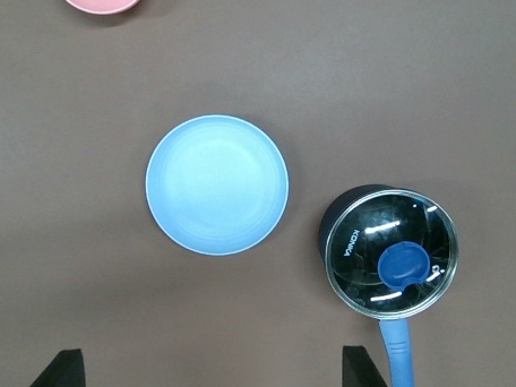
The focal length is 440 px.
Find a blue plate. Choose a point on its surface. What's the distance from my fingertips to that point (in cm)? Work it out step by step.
Where the fingertips would meet: pixel (213, 355), depth ~ 16.4 cm
Blue plate: pixel (215, 171), depth ~ 63.1 cm
Ahead = object depth - fingertip depth = 63.1 - 16.4 = 46.7 cm
Right of the fingertips ~ -2.8 cm
Down from the fingertips ~ -9.6 cm
Straight-line distance = sqrt(ahead**2 + right**2 + down**2) = sqrt(46.7**2 + (-2.8)**2 + (-9.6)**2) = 47.8 cm
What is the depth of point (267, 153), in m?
0.622
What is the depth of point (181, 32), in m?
0.604
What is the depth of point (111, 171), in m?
0.638
